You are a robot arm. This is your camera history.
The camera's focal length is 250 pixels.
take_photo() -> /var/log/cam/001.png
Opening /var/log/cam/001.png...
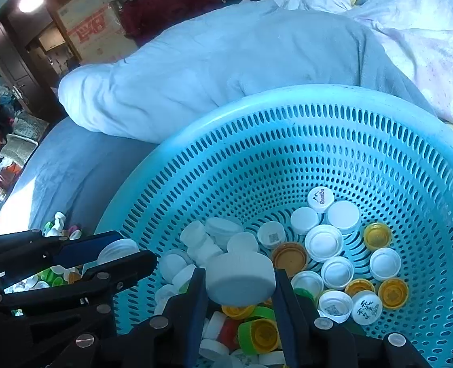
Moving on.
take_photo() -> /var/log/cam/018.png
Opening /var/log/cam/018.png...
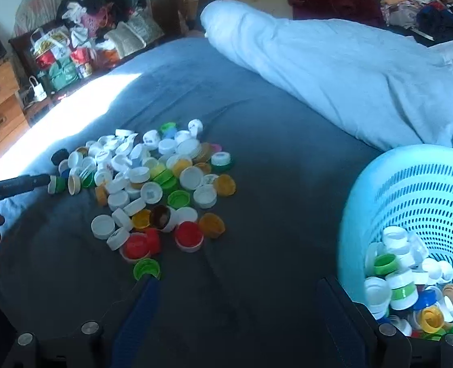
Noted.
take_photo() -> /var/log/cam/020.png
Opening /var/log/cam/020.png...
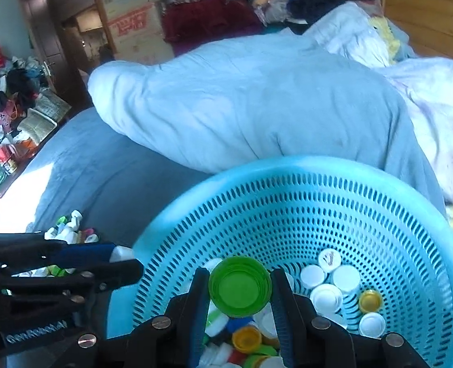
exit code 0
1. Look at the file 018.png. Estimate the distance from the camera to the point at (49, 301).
225 millimetres.
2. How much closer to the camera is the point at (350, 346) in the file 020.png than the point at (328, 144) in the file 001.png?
218 millimetres.
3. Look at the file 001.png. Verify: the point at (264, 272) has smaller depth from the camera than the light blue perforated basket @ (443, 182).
Yes.
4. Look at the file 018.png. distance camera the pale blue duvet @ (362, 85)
506 millimetres.
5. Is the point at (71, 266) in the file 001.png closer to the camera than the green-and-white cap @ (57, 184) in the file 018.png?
Yes.
